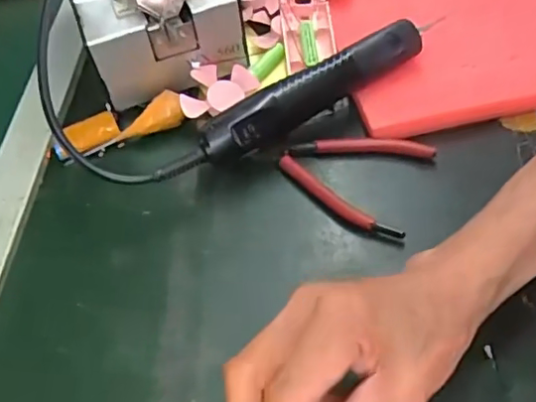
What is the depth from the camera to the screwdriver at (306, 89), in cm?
45.1
